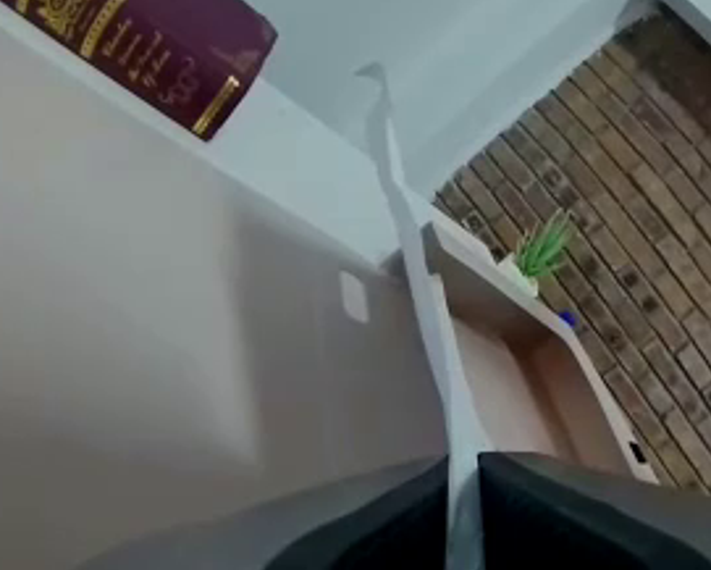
> How far is the spot at (245, 179) away from the spot at (132, 513) in centimetres?
18.5
> In terms of distance to the camera, which is greater: the spot at (426, 418) or the spot at (368, 6)?
spot at (368, 6)
> How much further from the lens than the spot at (182, 432) is the spot at (245, 179) in centimetres?
11.0
> Distance of the spot at (274, 466) from the lens in centimetres?
14.4
> Compute the depth of the spot at (665, 256) in camera coordinates. (in centimetres)
70.7
> What depth would a depth sensor at the camera report for the spot at (132, 513) in centimetres?
10.4
